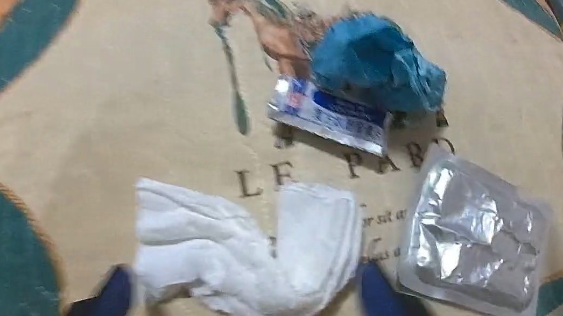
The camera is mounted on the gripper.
Report the longest visible dimension of the small blue-and-white wrapper near column 328, row 115. Answer: It's 5.4 cm long.
Is the crumpled blue paper near column 376, row 67 or is the small blue-and-white wrapper near column 328, row 115 the farther one from the camera? Answer: The small blue-and-white wrapper is deeper.
Say the depth of the white tissue near column 247, row 255. Answer: The depth is 12.1 cm.
